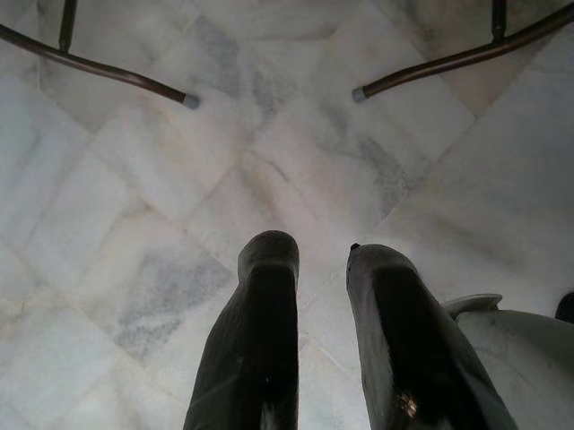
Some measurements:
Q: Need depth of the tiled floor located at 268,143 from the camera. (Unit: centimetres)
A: about 69.2 centimetres
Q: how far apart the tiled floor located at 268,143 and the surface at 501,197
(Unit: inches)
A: about 16.6 inches
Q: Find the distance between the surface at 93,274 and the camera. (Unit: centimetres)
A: about 72.2 centimetres
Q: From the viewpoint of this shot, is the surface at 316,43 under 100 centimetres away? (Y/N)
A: Y
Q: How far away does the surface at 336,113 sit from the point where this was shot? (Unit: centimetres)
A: about 68.2 centimetres
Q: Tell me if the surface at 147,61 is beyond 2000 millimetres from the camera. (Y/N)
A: N
